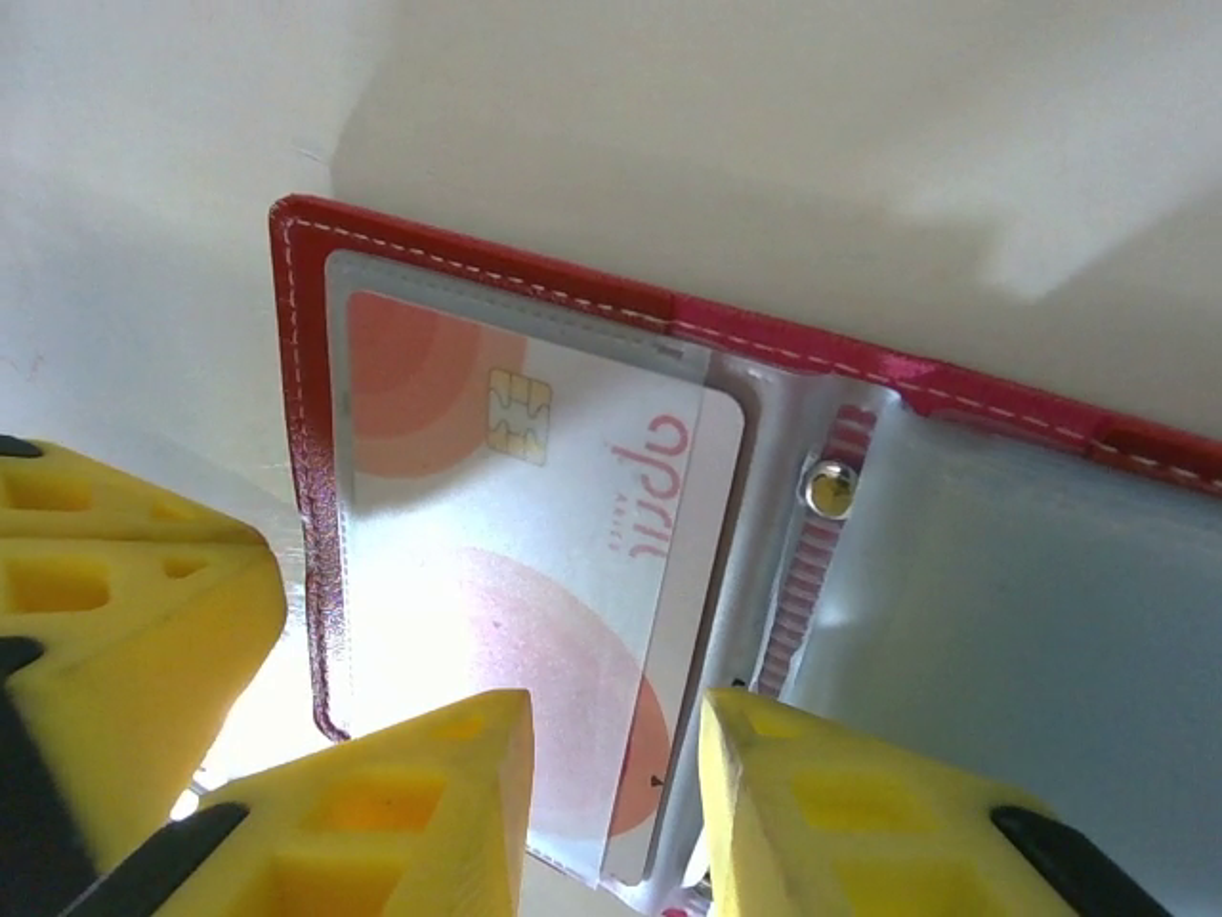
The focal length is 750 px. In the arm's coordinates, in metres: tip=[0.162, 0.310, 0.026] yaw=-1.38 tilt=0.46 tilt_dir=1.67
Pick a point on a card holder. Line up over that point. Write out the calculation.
Card holder: at (957, 562)
Going straight down, the gripper lands at: (649, 680)
Error right in the picture ≈ 0.034 m
Error up in the picture ≈ 0.029 m
Picture right, in the arm's axes = (cos(yaw), sin(yaw)) = (cos(-1.38), sin(-1.38)) = (0.190, -0.982)
Picture up, in the arm's axes = (-sin(yaw), cos(yaw)) = (0.982, 0.190)
Move = error right × picture right + error up × picture up = 0.034 × (0.190, -0.982) + 0.029 × (0.982, 0.190) = (0.035, -0.028) m
Target = tip + move = (0.162, 0.310) + (0.035, -0.028) = (0.197, 0.282) m
Distance to move = √(0.035² + (-0.028)²) = 0.045 m
Already lined up (within 0.02 m)? 0.045 ≥ 0.02, so no
